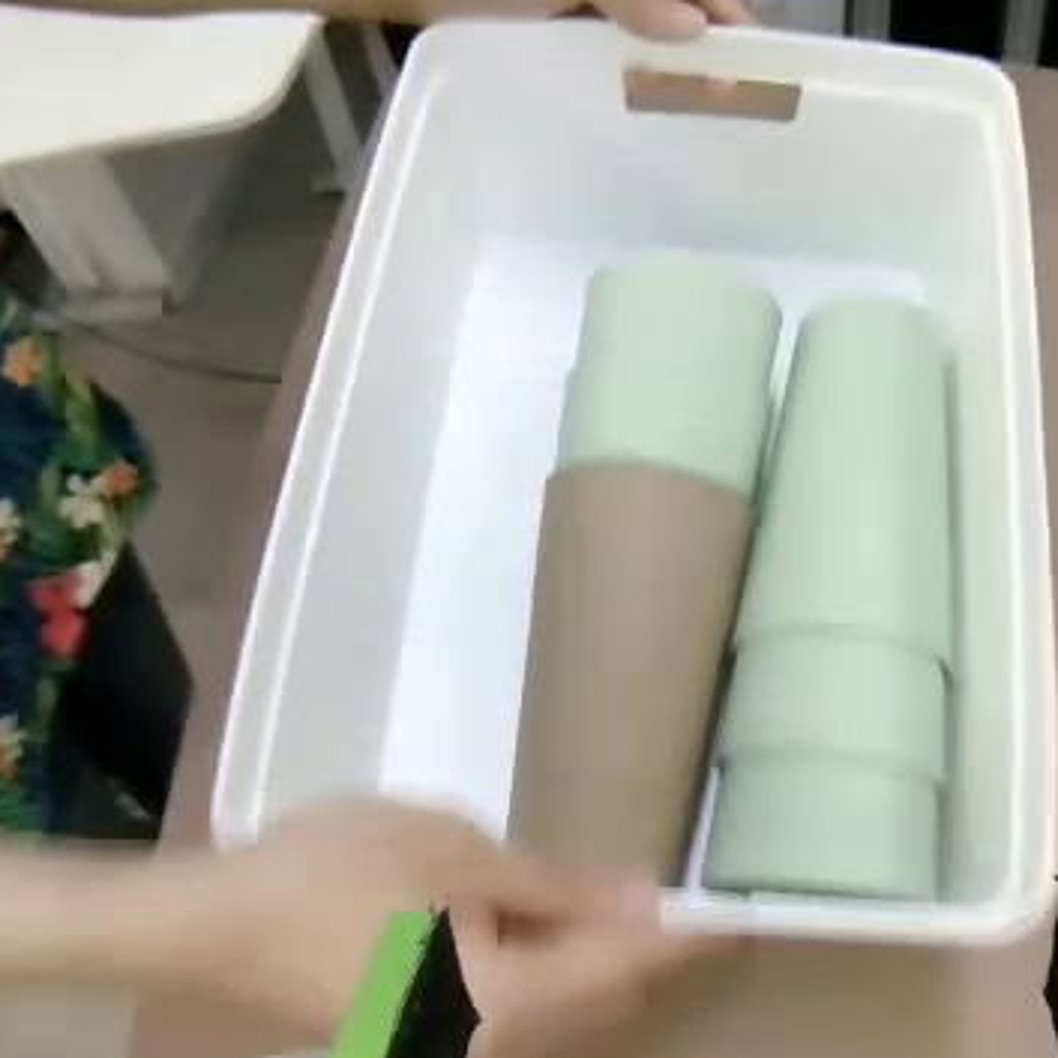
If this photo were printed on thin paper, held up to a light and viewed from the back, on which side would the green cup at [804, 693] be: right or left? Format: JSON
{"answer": "left"}
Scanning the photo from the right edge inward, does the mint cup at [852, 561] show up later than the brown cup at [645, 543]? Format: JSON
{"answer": "no"}
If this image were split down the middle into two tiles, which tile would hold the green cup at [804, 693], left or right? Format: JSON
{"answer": "right"}
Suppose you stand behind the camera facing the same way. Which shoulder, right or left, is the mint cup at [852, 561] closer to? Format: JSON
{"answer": "right"}
